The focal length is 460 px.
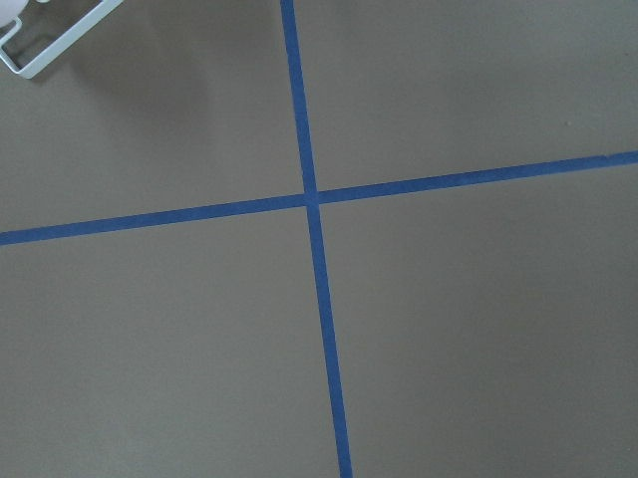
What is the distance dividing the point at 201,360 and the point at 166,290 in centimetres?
6.1

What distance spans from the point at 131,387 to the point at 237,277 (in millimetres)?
120

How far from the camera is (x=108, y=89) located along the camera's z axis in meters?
0.346

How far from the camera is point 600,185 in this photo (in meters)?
0.356

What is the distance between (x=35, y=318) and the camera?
355 mm

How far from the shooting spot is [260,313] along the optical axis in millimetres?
357

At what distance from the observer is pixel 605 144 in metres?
0.355

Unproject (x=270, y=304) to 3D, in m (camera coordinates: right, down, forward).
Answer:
(-0.038, 0.048, 0.357)

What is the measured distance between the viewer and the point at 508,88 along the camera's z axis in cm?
35.2

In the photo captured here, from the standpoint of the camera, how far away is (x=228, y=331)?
1.173 feet

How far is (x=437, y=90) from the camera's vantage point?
0.351m

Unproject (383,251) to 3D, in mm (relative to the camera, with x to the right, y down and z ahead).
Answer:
(49, 7, 356)

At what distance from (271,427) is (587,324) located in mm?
260

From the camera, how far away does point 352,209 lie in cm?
35.4

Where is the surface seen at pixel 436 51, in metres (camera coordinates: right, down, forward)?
(0.088, -0.144, 0.349)

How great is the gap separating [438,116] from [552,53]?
0.099 m

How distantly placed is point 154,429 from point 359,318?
18.2 cm

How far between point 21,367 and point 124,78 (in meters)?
0.236
